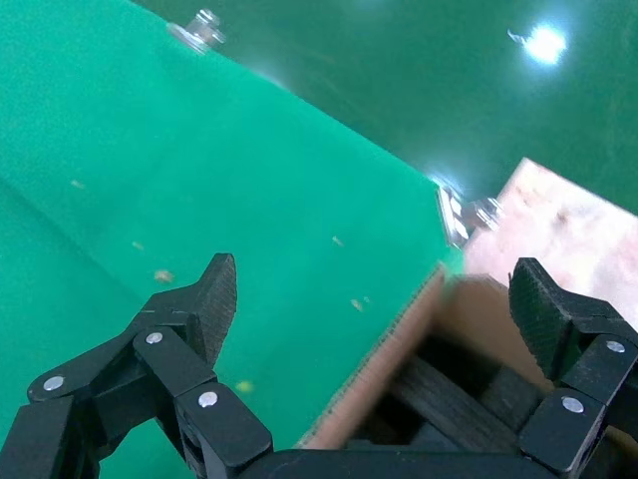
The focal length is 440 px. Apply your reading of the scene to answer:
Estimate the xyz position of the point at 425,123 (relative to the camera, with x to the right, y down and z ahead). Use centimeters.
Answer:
(13.1, -14.3, 52.9)

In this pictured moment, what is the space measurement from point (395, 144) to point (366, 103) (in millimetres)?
72

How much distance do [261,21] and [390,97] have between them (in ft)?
0.800

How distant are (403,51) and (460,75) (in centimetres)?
8.4

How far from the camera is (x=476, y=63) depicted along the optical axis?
21.08 inches

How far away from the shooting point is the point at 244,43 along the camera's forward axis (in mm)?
640

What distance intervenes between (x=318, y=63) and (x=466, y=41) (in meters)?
0.197

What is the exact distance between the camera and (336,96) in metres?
0.574

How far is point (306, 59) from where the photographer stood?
60.9 cm

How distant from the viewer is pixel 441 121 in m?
0.525

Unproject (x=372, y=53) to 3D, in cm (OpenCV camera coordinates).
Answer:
(7.2, -25.0, 58.2)

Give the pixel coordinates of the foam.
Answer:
[452, 400]

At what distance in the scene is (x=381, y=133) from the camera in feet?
1.760

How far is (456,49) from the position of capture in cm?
54.9

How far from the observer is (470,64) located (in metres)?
0.538
